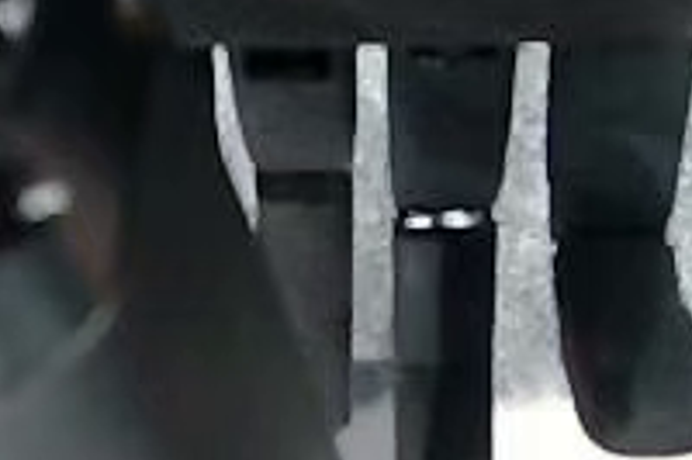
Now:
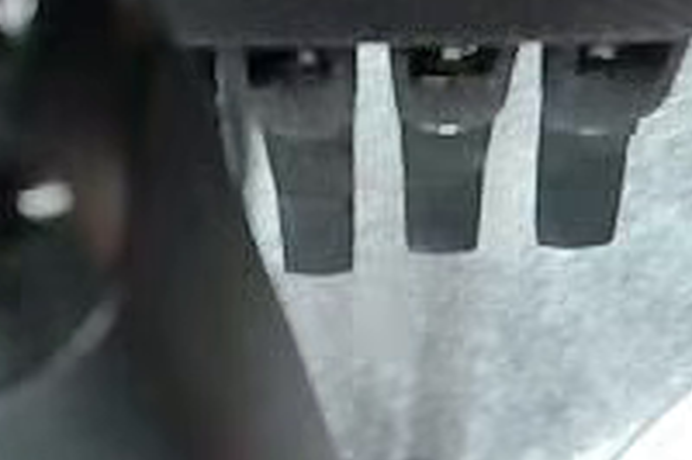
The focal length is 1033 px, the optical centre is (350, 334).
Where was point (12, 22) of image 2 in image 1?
on the gripper
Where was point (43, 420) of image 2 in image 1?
on the gripper
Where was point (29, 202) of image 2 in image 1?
on the gripper
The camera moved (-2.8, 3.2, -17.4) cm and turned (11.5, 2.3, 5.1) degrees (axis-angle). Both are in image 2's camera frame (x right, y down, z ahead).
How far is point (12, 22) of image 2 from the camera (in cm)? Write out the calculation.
In image 1: it moves with the camera, so can't triangulate
Depth ≈ 5.4 cm
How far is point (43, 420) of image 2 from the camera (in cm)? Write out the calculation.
In image 1: it moves with the camera, so can't triangulate
Depth ≈ 5.4 cm
